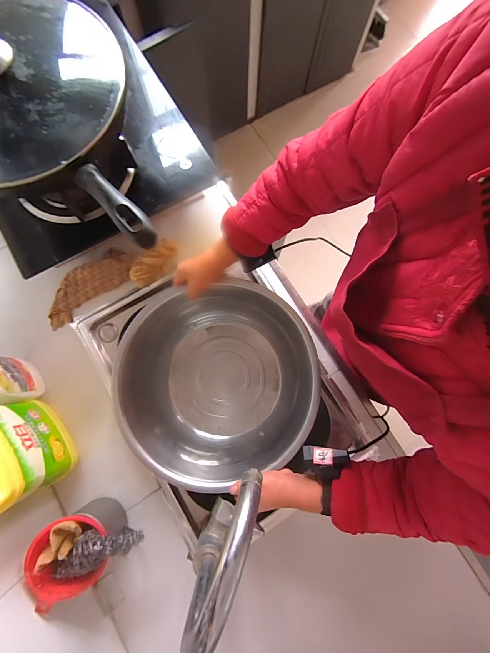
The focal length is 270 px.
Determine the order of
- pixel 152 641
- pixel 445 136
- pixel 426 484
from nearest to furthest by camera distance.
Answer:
pixel 445 136 < pixel 426 484 < pixel 152 641

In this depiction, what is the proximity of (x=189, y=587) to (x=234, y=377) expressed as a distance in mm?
415

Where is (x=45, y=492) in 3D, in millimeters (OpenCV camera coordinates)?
(-355, 295, 486)

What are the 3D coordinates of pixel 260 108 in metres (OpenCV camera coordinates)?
(0.089, -1.274, 1.596)

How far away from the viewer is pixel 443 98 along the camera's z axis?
0.168 meters

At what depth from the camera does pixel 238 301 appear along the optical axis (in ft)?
1.881

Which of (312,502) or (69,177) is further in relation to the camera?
(312,502)

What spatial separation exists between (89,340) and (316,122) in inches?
69.35

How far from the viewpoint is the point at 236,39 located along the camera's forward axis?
112.8 cm

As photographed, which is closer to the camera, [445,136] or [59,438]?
[445,136]

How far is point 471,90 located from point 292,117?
5.607 feet

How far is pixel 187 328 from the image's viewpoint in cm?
59.0

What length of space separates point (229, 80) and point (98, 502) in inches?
65.95

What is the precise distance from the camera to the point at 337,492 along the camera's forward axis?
0.390 metres

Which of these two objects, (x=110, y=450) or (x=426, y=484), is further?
(x=110, y=450)

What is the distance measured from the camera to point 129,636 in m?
0.465

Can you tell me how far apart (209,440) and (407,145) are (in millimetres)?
543

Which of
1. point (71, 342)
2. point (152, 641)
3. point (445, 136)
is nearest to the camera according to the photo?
point (445, 136)

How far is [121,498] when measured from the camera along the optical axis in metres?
0.542

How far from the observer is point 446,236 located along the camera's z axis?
193mm

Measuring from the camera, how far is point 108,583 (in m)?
0.470

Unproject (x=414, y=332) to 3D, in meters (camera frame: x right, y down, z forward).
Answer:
(0.132, 0.005, 0.214)

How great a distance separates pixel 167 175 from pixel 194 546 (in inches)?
27.15
